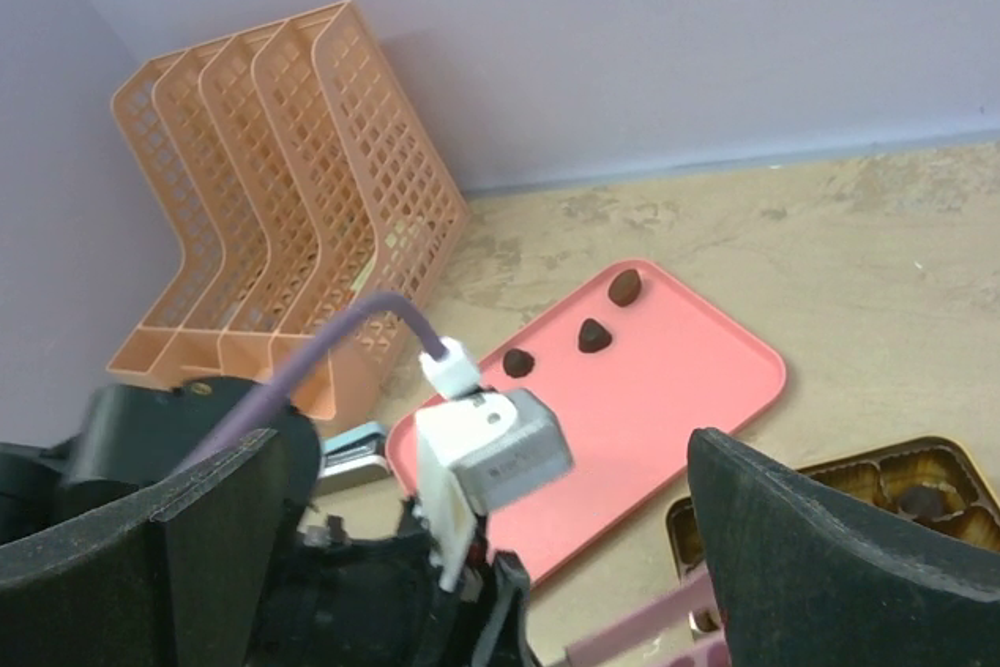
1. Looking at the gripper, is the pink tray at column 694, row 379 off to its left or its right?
right
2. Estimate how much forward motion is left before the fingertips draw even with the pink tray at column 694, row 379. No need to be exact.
26 cm
